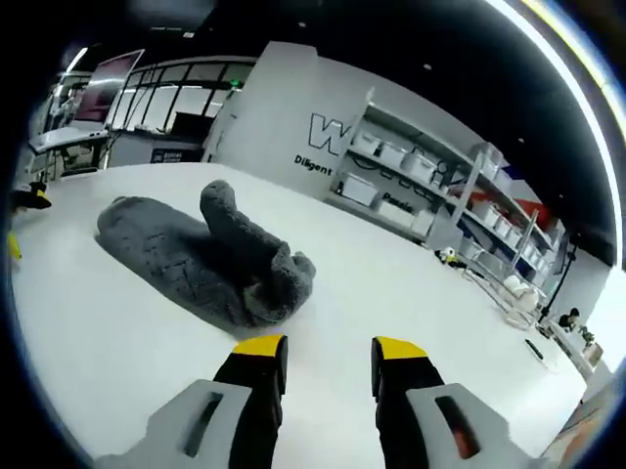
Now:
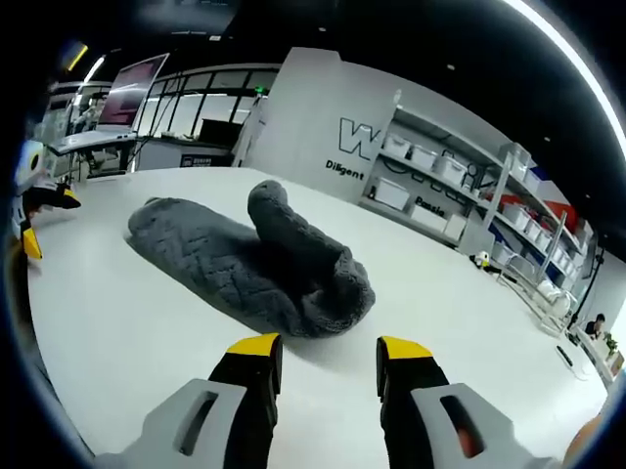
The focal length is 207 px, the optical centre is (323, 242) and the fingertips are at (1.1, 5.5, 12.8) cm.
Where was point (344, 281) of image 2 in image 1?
[279, 274]
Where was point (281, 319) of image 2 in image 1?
[226, 310]
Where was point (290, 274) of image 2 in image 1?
[233, 268]
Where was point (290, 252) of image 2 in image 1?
[233, 248]
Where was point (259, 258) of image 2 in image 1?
[209, 254]
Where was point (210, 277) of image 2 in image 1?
[166, 272]
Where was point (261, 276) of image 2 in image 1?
[208, 270]
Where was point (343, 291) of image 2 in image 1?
[279, 284]
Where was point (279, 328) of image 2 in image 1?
[224, 319]
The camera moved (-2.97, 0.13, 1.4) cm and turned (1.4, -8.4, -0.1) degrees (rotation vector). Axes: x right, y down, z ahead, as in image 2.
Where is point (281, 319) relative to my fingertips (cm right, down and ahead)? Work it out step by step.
Match in image 1: (226, 310)
Lens distortion: too large to triangulate
Depth by eye ≈ 17.0 cm
Right of the camera ≈ -3.7 cm
Down from the camera ≈ 6.8 cm
From the fingertips = (right, down, depth) − fingertips = (-3.7, 6.8, 17.0) − (1.1, 5.5, 12.8) = (-4.8, 1.3, 4.2) cm
Between the fingers? no
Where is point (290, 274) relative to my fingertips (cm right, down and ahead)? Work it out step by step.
Match in image 1: (233, 268)
Lens distortion: too large to triangulate
Depth by eye ≈ 20.6 cm
Right of the camera = (x − centre x) × depth ÷ focal length = (290 − 323) × 20.6 ÷ 207 = -3.3 cm
Down from the camera = (y − centre y) × depth ÷ focal length = (274 − 242) × 20.6 ÷ 207 = 3.2 cm
From the fingertips = (right, down, depth) − fingertips = (-3.3, 3.2, 20.6) − (1.1, 5.5, 12.8) = (-4.4, -2.3, 7.8) cm
Between the fingers? no
